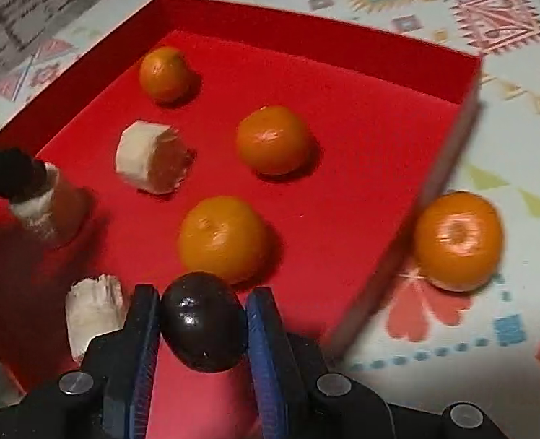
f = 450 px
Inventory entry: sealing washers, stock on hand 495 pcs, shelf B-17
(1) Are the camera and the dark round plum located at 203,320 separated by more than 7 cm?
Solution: Yes
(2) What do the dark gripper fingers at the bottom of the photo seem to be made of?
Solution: Dark plastic, it seems
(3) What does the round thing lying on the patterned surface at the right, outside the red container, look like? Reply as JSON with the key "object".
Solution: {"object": "small orange citrus fruit"}
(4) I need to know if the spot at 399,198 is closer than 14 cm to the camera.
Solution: No
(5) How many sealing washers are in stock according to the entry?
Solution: 495 pcs
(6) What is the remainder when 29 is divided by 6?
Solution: 5
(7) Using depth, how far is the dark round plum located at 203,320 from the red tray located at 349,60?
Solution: 18.5 cm
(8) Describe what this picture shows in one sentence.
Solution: A gripper holds a dark, shiny round object over a red tray with small orange fruits and pale chunky pieces in it, on a surface with a colorful printed pattern.
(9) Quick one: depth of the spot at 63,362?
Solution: 17.6 cm
